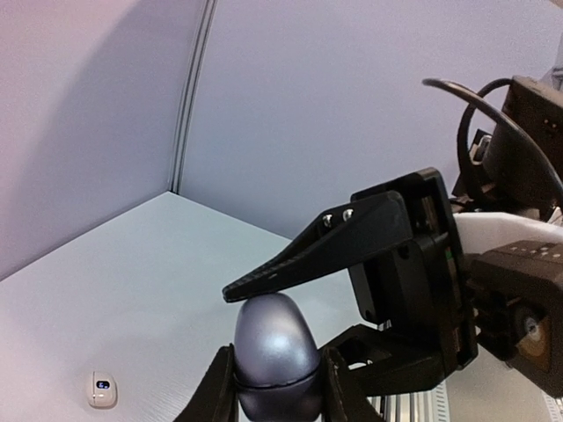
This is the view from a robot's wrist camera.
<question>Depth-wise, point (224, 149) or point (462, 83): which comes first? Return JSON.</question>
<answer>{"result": "point (462, 83)"}</answer>
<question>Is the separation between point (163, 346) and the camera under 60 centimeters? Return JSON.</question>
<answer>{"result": true}</answer>
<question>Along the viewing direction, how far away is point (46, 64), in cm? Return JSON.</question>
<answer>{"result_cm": 37.4}</answer>
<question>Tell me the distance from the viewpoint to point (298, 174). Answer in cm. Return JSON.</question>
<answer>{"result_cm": 84.6}</answer>
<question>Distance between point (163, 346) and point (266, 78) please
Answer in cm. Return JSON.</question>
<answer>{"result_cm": 69.9}</answer>
